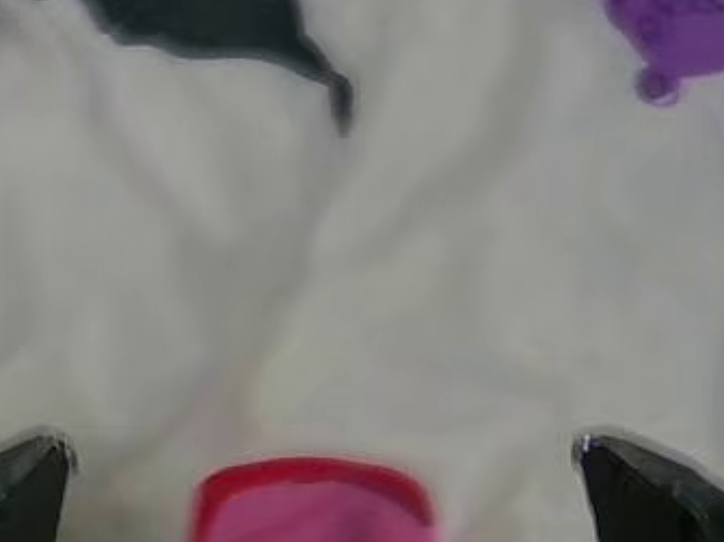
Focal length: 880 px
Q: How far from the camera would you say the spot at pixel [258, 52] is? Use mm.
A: It's 241 millimetres away.
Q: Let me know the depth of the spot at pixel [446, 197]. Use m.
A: 0.262 metres, roughly.
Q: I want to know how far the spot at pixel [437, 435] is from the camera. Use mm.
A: Close to 212 millimetres.
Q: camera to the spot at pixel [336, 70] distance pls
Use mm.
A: The depth is 260 millimetres.
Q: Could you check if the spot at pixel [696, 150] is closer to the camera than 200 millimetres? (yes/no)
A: no
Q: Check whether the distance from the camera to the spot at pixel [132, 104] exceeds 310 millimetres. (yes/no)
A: no
